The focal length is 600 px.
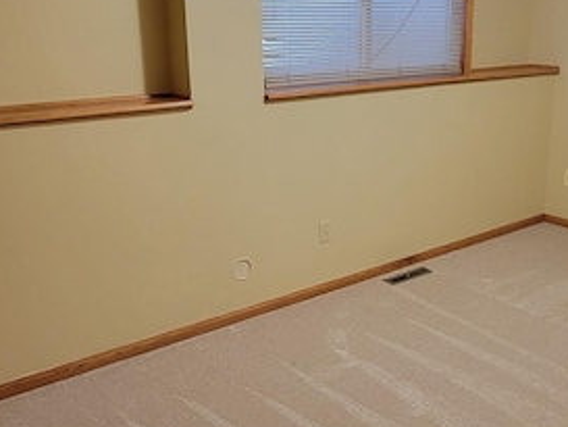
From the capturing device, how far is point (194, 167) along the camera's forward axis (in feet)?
8.71

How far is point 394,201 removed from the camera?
3.40 meters

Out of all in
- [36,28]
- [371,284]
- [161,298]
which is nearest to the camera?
[36,28]

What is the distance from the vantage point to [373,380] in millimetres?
2432

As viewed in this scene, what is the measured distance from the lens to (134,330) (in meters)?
2.69

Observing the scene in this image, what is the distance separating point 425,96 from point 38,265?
2189 millimetres

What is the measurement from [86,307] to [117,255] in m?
0.24

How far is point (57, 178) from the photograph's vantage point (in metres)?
2.36

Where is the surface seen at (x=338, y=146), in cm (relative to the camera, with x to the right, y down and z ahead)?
(29, -35, 309)

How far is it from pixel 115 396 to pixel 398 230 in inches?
70.7

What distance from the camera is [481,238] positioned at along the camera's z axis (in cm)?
389

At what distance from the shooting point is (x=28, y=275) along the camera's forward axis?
2393 mm

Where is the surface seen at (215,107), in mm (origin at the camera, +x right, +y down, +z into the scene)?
(-297, -477, 2635)

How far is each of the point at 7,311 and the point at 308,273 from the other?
4.67 feet

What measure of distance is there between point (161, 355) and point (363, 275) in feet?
3.98

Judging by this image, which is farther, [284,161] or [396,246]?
[396,246]

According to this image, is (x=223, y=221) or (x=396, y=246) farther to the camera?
(x=396, y=246)

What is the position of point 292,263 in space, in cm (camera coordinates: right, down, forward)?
(5, 24, 309)

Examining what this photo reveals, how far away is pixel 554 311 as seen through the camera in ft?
9.58

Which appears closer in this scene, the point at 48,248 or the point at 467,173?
the point at 48,248

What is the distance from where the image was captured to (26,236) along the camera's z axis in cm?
235

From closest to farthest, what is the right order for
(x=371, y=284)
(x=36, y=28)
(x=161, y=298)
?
(x=36, y=28) < (x=161, y=298) < (x=371, y=284)

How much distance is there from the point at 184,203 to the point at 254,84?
0.63 metres
